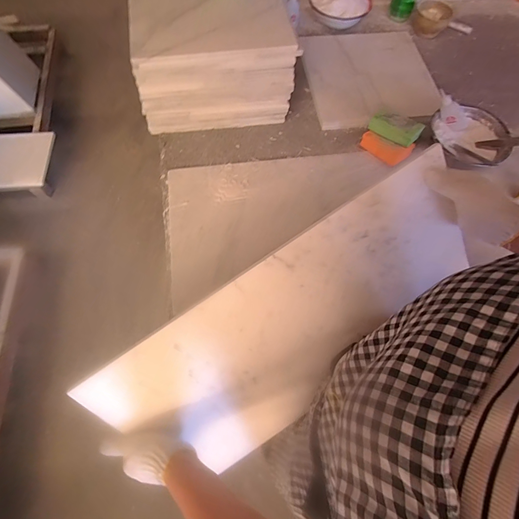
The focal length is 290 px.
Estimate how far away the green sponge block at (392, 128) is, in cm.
61.0
